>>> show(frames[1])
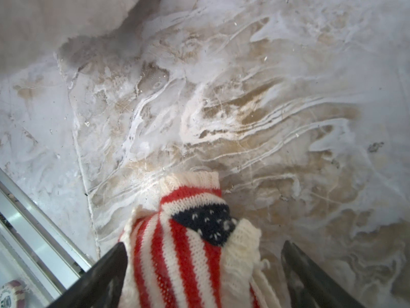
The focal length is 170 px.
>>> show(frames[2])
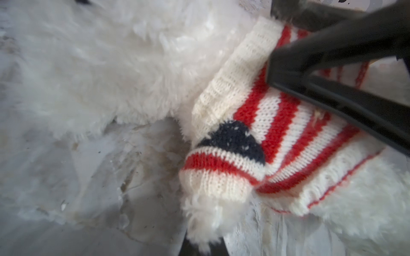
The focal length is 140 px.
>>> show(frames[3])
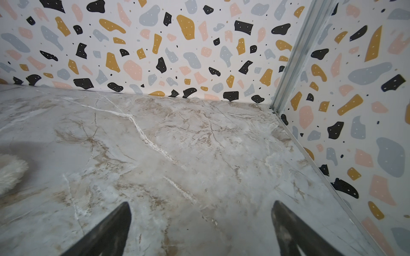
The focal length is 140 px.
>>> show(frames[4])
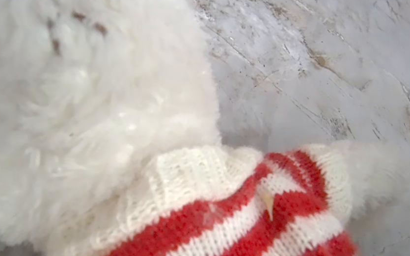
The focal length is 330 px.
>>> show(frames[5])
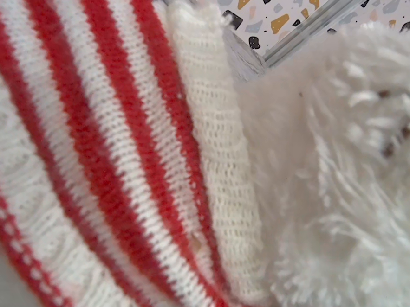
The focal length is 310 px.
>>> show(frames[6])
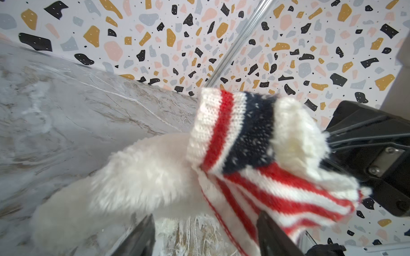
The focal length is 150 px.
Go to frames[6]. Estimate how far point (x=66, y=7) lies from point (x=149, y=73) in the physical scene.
~11.2 inches
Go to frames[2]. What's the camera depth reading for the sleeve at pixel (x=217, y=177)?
2.7 inches or so.
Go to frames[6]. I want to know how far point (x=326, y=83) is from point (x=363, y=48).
I'd say 5.9 inches.
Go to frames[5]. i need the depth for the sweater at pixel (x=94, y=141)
Depth: 3.2 inches.
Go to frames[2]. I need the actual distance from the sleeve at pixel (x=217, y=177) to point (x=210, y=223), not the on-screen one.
I'd say 0.7 inches.
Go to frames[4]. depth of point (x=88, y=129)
The depth is 3.5 inches.
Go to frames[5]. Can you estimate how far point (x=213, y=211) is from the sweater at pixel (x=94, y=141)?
1.4 inches
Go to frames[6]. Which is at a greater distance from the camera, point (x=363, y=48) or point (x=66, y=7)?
It's point (x=363, y=48).
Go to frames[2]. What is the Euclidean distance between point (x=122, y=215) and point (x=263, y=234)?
Estimated: 4.8 inches.
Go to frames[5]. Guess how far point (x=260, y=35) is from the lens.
Estimated at 30.2 inches.
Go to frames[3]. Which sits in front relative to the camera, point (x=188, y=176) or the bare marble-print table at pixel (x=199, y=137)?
Pretty sure it's point (x=188, y=176).
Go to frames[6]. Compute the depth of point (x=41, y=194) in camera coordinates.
Close to 8.3 inches.
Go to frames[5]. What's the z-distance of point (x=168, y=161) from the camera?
Somewhere near 3.4 inches.
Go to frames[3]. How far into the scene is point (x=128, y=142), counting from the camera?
Close to 11.8 inches.
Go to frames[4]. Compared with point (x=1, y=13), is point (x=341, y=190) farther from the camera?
Yes.
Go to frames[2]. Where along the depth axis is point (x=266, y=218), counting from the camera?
5.5 inches.
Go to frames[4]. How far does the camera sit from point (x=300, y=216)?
Maybe 4.2 inches.
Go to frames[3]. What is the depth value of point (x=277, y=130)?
The depth is 15.2 inches.
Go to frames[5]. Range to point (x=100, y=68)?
Roughly 3.4 inches.
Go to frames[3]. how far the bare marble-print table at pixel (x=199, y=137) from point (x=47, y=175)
Best guess: 10.5 inches.
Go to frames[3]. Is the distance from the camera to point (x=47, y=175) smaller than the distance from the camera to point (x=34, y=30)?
Yes.
